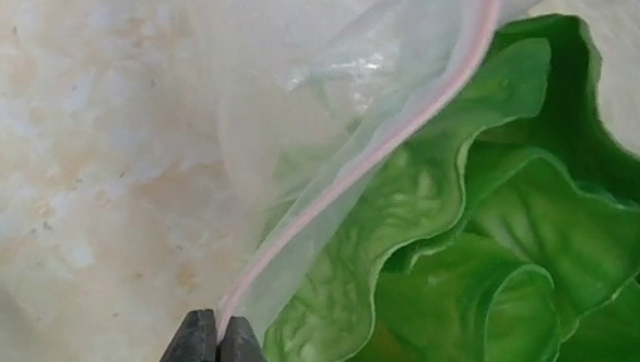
Q: At what distance from the camera does the surface at column 628, row 233 appear? Give it in cm.
A: roughly 16.9 cm
Q: Work out how far the surface at column 0, row 122 is from the camera's viewpoint. Give it in cm.
A: roughly 30.0 cm
Q: Which of the surface at column 141, row 313 or the surface at column 170, row 71 is the shorter distance from the camera?
A: the surface at column 141, row 313
Q: depth from camera for the surface at column 17, row 66
Give it in cm.
A: roughly 31.2 cm
Q: Please tell me the depth of the surface at column 639, row 238 as seen from the camera. Give it in cm.
A: roughly 16.9 cm
Q: What's the z-distance of the surface at column 350, row 316 from the camera? Give it in cm.
A: roughly 15.5 cm
